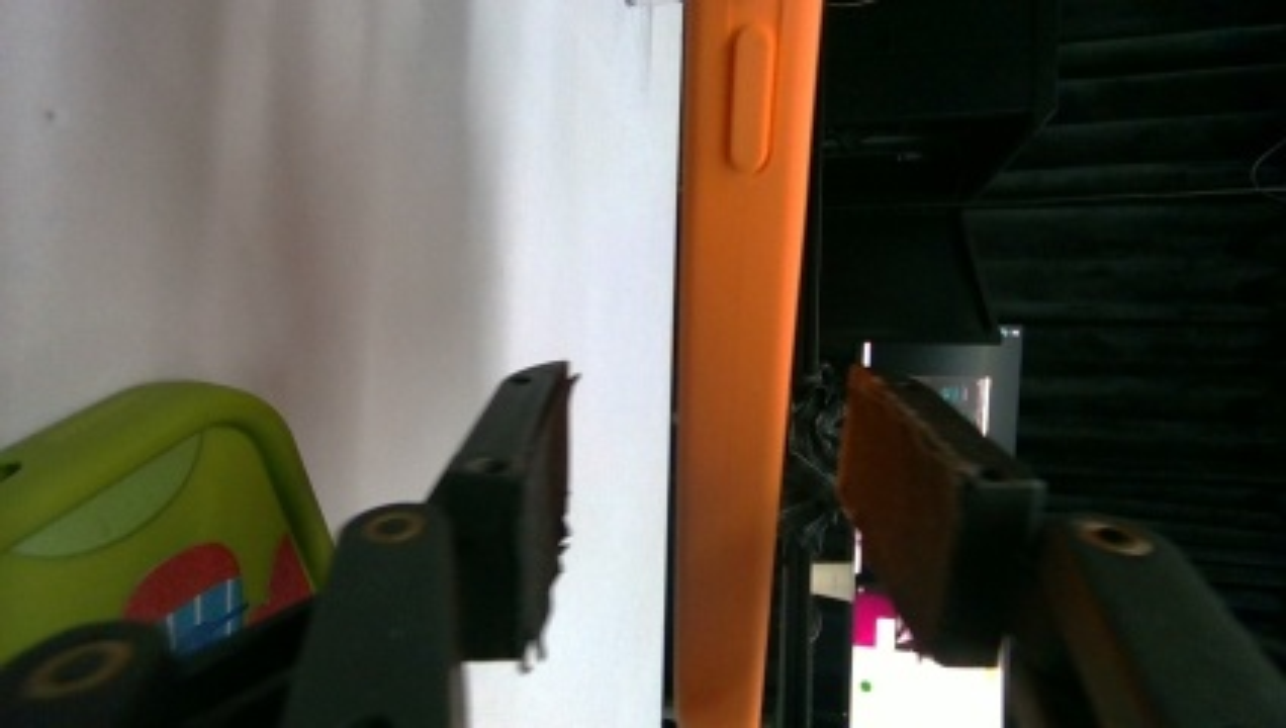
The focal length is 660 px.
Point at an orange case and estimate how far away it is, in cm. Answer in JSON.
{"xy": [753, 37], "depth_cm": 8.1}
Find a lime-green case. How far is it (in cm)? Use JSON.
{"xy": [162, 526], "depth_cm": 9.5}
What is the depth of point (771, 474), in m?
0.101
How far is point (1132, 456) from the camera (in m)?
2.272
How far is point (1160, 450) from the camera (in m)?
2.256
